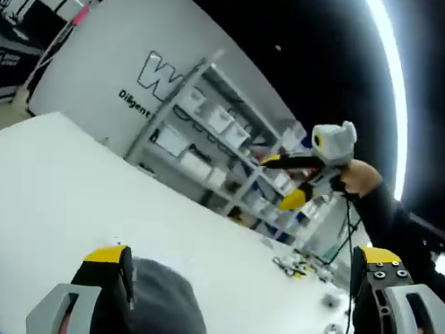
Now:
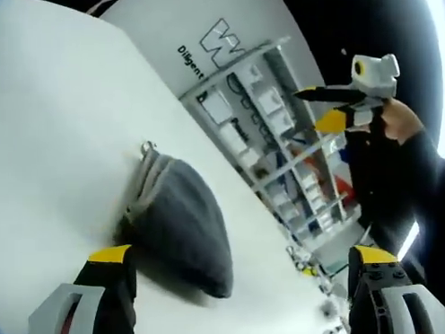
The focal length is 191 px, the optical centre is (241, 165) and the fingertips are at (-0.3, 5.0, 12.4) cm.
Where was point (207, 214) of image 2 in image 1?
[171, 297]
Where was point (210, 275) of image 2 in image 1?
out of view
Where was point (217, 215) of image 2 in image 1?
[182, 288]
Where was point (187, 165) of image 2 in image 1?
[148, 262]
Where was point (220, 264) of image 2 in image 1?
[191, 331]
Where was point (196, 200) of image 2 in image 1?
[159, 290]
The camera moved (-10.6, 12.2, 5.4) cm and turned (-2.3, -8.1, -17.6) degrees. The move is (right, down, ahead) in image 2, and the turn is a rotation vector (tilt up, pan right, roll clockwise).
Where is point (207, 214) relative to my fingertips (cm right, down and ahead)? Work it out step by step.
In image 1: (171, 297)
Lens distortion: too large to triangulate
Depth ~ 24.7 cm
Right of the camera ~ -4.5 cm
Down from the camera ~ 6.5 cm
Offset = (right, down, depth) - fingertips = (-4.5, 6.5, 24.7) - (-0.3, 5.0, 12.4) = (-4.2, 1.5, 12.3) cm
Between the fingers? no
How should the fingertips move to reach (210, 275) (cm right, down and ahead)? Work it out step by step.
In image 1: out of view, so can't triangulate
Depth ~ 17.6 cm
Right of the camera ~ -3.2 cm
Down from the camera ~ 11.5 cm
Offset = (right, down, depth) - fingertips = (-3.2, 11.5, 17.6) - (-0.3, 5.0, 12.4) = (-2.9, 6.5, 5.2) cm
Between the fingers? no
